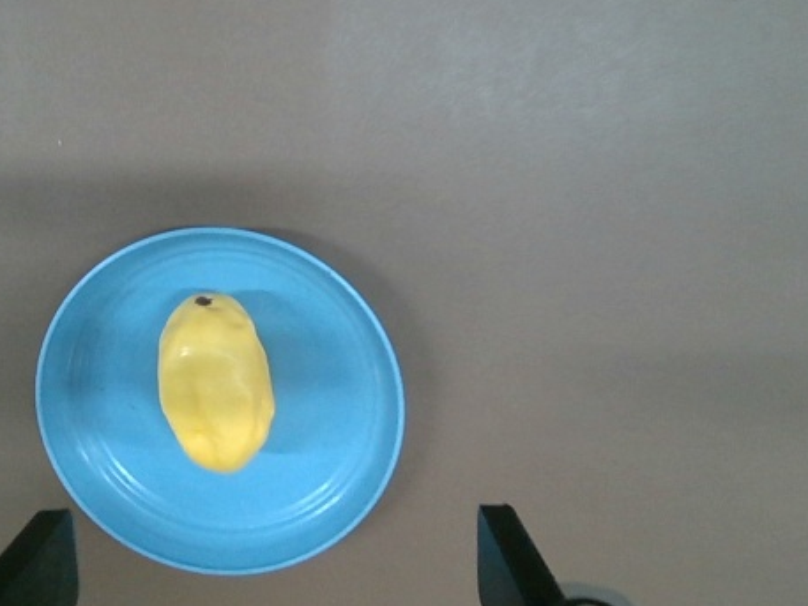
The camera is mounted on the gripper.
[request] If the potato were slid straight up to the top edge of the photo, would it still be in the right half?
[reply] No.
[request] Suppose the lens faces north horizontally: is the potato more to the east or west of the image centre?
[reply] West.
